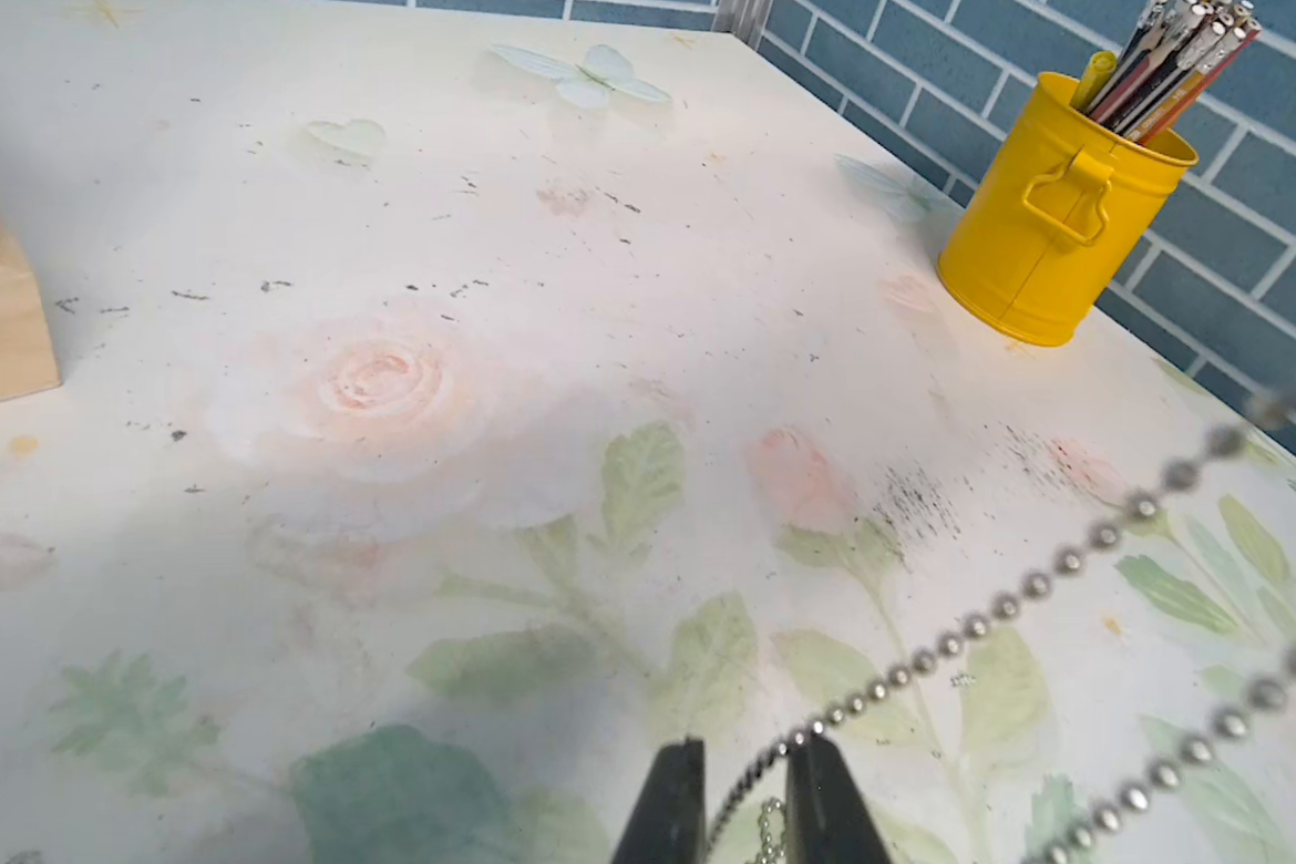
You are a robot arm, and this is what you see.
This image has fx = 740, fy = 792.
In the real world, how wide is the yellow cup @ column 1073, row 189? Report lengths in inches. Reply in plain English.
Side to side, the width of the yellow cup @ column 1073, row 189 is about 3.2 in.
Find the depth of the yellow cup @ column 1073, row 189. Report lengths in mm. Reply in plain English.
The distance between the lens and the yellow cup @ column 1073, row 189 is 373 mm.
